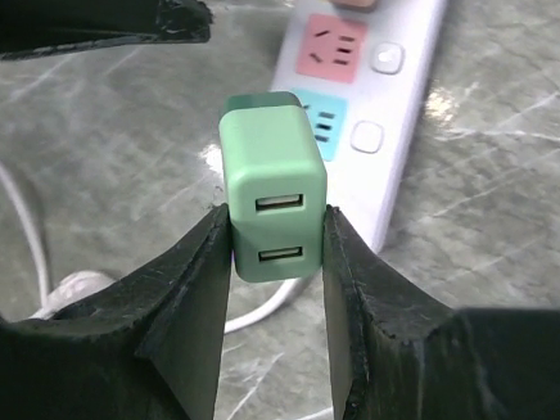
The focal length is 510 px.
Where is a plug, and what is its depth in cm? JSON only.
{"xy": [275, 159], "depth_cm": 12.8}
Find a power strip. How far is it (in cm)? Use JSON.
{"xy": [420, 19], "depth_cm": 25.5}
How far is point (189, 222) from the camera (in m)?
0.323
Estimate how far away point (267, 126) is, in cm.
14.0
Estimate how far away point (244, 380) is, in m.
0.303
